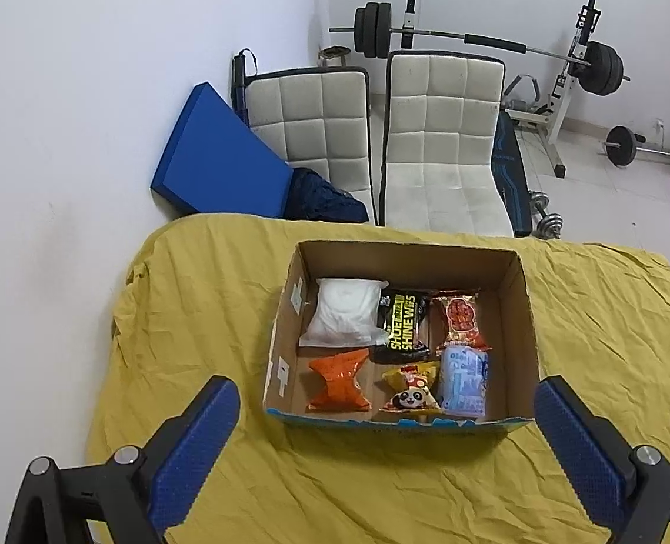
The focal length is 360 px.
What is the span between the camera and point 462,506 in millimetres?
399

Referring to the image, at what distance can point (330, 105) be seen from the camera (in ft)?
3.331

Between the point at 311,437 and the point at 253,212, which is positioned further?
the point at 253,212

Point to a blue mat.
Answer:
(218, 162)

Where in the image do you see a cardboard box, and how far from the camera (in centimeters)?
[523, 337], 43.6 centimeters

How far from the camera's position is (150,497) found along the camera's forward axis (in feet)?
0.227

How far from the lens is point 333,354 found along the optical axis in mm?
527

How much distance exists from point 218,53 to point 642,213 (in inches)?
89.50

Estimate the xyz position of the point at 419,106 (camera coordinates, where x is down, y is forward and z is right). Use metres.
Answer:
(-0.561, 1.103, 0.274)

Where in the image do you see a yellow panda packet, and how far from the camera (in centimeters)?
(410, 391), 44.2 centimeters

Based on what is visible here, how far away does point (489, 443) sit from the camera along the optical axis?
1.462 ft

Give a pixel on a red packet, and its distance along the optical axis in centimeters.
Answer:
(460, 319), 51.0 centimeters

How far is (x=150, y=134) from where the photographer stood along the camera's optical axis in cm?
62.9

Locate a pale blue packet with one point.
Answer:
(463, 381)

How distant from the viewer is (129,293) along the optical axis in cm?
55.9

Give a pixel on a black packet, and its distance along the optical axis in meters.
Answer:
(404,327), 0.531 meters

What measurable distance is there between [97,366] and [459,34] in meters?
1.997

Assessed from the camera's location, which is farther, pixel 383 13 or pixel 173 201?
pixel 383 13

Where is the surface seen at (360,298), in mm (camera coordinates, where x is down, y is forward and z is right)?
(39, 524, 37)

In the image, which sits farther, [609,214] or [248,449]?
[609,214]

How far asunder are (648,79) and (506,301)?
238.9 cm

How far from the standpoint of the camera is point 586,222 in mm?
1538

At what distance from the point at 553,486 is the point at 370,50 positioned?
186.9 cm
